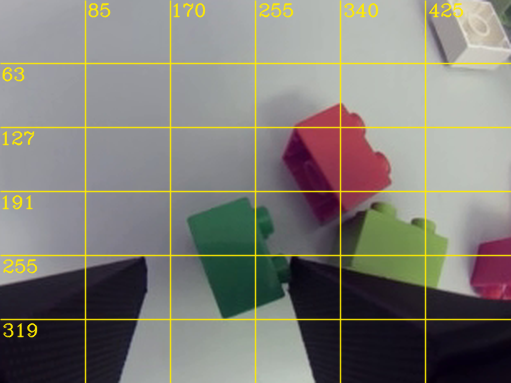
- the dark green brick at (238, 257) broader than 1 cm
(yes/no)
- yes
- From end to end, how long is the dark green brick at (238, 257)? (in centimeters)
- 3.4 cm
